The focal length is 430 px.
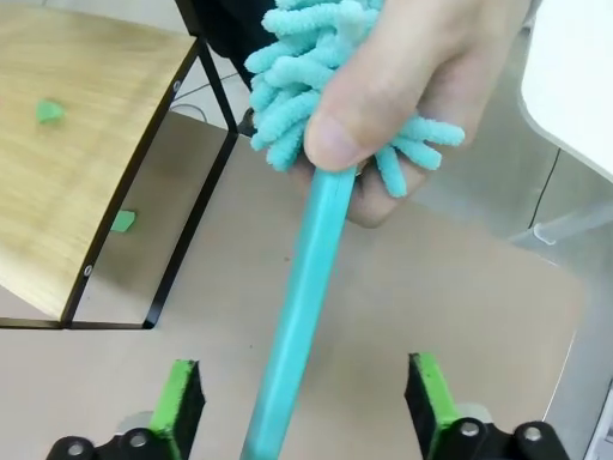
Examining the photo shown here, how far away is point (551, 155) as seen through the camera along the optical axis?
127.9 centimetres

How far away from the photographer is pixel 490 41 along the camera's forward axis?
5.05 inches

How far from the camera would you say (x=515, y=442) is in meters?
0.09

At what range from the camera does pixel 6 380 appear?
1.198 feet

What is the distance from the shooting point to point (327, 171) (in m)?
0.13

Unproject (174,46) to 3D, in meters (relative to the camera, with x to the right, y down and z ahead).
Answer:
(-0.085, -0.122, 0.257)

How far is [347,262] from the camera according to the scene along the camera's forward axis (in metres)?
0.39

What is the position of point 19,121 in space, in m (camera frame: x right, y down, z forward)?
(-0.199, -0.078, 0.248)

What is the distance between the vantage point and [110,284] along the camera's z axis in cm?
38.6

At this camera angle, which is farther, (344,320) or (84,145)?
(344,320)

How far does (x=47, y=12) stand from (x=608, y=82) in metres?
0.63

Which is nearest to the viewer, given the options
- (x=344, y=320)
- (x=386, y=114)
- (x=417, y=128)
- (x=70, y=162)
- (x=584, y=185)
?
(x=386, y=114)

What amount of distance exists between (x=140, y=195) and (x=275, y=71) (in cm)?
30.8

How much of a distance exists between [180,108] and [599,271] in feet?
4.92

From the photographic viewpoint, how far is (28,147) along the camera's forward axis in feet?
0.80

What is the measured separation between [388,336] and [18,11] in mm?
434

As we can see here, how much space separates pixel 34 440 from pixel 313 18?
0.47 m

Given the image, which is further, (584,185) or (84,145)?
(584,185)

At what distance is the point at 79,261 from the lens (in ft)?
0.75

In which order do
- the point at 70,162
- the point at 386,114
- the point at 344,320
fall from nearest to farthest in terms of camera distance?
1. the point at 386,114
2. the point at 70,162
3. the point at 344,320

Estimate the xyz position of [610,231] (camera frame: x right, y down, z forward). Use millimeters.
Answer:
(1064, 0, 1248)

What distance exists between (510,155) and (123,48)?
128.7 cm

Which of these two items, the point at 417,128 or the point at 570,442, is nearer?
the point at 417,128
